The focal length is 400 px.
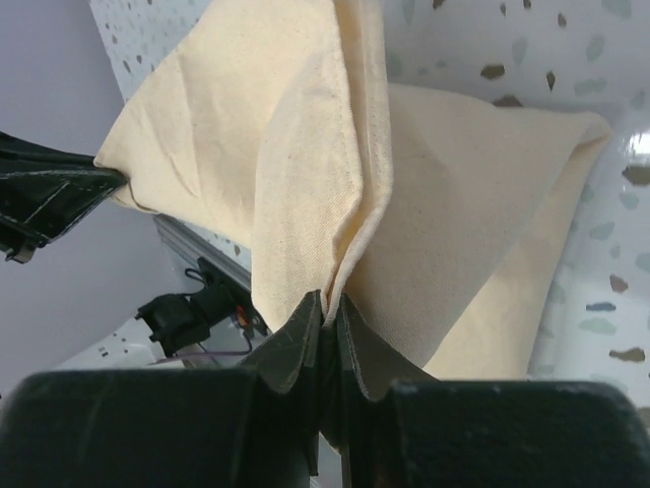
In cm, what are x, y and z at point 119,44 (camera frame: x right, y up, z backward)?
(-31.2, 30.0, -57.5)

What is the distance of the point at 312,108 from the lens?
5.66 inches

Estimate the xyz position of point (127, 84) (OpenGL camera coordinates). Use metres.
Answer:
(-0.327, 0.263, -0.628)

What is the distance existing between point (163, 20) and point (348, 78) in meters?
0.434

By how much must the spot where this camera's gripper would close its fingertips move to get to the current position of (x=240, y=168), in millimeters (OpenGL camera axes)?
(-48, 62, -65)

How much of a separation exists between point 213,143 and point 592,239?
0.717ft

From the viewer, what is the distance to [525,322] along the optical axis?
26.3cm

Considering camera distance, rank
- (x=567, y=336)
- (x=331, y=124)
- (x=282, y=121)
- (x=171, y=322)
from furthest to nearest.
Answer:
(x=171, y=322), (x=567, y=336), (x=282, y=121), (x=331, y=124)

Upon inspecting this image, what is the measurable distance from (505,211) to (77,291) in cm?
86.3

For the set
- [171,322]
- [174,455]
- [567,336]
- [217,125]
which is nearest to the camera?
[174,455]

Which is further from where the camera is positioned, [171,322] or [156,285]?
[156,285]

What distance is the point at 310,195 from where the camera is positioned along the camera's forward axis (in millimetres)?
141

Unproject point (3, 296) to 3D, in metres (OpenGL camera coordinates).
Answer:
(-0.589, -0.082, -0.705)

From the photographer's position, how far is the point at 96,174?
10.87 inches

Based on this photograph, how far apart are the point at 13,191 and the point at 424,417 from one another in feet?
1.109

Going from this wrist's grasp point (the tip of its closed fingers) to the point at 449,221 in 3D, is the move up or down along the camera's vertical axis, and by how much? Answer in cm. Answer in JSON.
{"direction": "up", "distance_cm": 2.9}

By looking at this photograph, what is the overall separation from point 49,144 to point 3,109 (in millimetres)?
75

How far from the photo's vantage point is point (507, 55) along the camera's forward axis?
0.210 m

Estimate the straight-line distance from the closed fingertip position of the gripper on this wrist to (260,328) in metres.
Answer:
0.540

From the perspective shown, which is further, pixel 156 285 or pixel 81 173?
pixel 156 285

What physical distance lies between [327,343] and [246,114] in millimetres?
152

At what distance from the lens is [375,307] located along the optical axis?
13.3 cm

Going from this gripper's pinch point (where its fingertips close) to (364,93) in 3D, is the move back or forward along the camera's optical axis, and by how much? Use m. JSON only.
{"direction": "back", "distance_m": 0.020}

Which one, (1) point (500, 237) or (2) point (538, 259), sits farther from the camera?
(2) point (538, 259)

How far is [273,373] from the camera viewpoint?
74mm

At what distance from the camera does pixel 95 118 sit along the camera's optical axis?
693mm

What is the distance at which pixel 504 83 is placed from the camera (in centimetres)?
21.8
